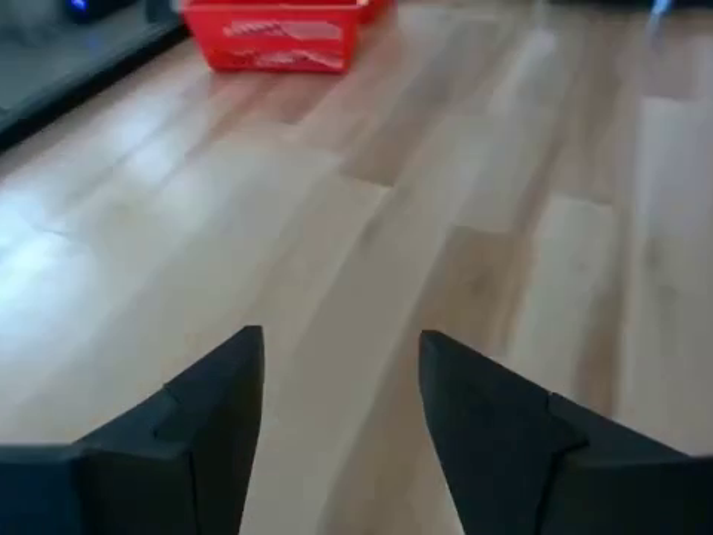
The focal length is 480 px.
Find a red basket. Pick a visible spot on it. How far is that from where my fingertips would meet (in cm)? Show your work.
Where the fingertips would meet: at (351, 357), depth ≈ 11.0 cm
Red basket: at (254, 34), depth ≈ 39.4 cm
Forward = object depth − fingertip depth = 39.4 − 11.0 = 28.4 cm
Right of the fingertips ≈ -5.3 cm
Down from the fingertips ≈ -21.5 cm
Total distance = √(forward² + right² + down²) = √(28.4² + (-5.3)² + (-21.5)²) = 36.0 cm
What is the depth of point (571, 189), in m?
0.291
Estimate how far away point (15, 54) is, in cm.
279.4
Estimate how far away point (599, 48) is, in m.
0.433
